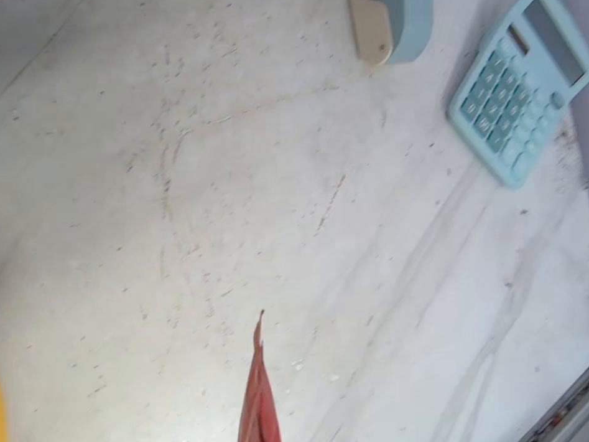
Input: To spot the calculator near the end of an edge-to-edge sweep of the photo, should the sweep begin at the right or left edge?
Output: Left.
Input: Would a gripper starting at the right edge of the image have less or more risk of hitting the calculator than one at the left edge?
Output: More.
